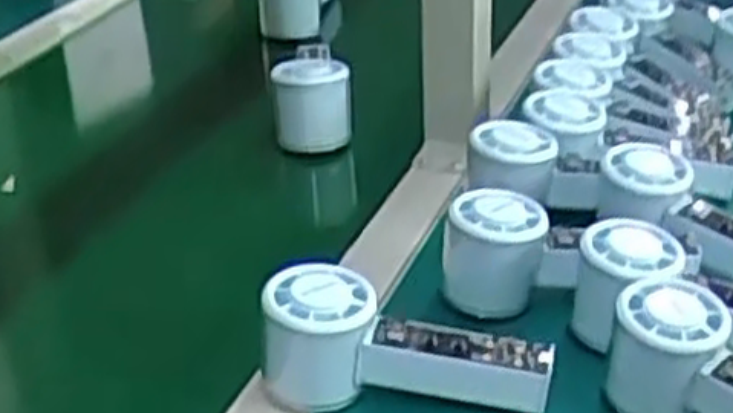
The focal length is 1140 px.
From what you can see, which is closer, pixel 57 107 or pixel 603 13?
pixel 603 13

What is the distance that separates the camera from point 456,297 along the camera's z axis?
0.69 m

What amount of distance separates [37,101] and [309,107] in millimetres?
313

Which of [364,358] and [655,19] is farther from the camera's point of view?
[655,19]

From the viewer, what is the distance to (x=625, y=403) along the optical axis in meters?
0.60

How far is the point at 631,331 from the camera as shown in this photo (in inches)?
22.85

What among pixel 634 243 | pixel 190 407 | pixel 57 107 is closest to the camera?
pixel 634 243

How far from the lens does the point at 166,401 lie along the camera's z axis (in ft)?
4.41

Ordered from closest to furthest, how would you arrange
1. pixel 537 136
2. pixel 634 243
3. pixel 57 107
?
1. pixel 634 243
2. pixel 537 136
3. pixel 57 107

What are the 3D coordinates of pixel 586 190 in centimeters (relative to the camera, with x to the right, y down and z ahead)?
(15.1, -1.1, 77.4)

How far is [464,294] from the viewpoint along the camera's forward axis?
27.02 inches

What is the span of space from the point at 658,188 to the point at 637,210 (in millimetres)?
23

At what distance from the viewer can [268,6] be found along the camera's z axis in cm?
120.9

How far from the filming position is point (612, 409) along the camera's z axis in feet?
2.03

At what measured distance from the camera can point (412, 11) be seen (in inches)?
71.63

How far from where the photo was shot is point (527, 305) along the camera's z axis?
69.0 cm

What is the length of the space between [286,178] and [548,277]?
300 millimetres

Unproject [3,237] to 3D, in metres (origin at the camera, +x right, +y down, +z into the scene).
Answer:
(-0.371, 0.033, 1.216)

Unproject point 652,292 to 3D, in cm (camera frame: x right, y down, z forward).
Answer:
(15.1, 4.6, 59.4)

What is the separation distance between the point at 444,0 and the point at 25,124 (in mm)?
397

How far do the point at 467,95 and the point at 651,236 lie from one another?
40.7 cm

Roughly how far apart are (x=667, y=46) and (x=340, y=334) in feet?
1.78

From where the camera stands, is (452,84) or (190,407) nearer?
(452,84)
